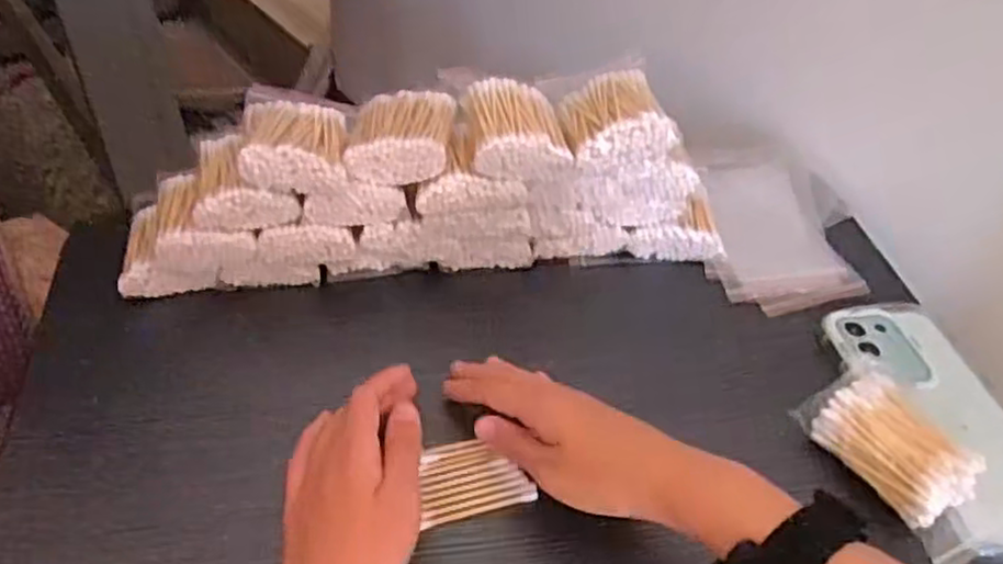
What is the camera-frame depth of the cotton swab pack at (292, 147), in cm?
49.2
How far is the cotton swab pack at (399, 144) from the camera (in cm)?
50.0
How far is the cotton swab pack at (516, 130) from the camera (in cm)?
48.8
